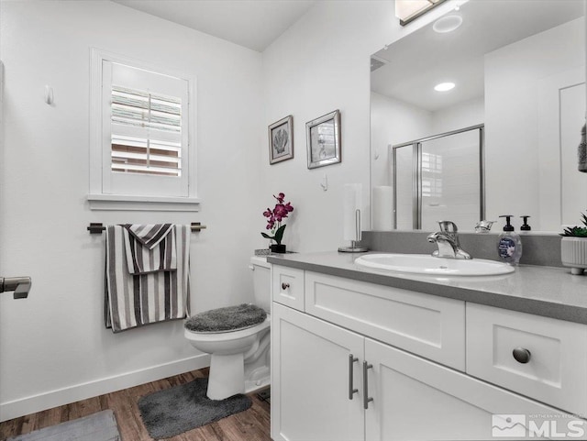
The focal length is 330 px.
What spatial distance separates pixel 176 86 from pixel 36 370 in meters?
1.93

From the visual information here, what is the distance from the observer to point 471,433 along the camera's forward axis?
76 centimetres

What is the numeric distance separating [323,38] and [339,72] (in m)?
0.31

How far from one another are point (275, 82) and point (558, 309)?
7.76 ft

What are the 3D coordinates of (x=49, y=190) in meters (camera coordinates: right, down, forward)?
(-1.39, -0.17, 1.89)

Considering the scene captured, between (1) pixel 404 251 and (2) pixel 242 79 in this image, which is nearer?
(1) pixel 404 251

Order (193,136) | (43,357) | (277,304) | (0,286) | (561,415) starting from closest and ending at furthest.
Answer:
(561,415)
(0,286)
(277,304)
(43,357)
(193,136)

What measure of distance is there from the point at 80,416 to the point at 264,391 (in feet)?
3.29

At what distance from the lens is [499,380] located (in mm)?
716

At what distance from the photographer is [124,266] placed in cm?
205

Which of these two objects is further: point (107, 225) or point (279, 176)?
point (279, 176)

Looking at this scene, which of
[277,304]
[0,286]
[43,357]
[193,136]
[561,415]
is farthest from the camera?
[193,136]

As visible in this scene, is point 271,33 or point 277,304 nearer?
point 277,304

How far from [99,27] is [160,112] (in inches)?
23.0

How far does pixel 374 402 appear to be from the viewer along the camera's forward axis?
39.6 inches

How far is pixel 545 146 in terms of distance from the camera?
112 centimetres

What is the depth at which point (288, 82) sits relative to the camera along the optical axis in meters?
2.39

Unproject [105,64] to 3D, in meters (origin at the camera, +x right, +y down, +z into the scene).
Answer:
(-1.17, -0.97, 2.05)

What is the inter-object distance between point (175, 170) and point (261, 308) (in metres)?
1.11

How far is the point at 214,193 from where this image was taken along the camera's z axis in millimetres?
2455

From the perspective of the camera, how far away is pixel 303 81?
223cm

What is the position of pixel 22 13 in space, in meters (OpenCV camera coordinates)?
(-1.50, -1.14, 1.83)

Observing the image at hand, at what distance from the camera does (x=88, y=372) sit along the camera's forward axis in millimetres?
1990
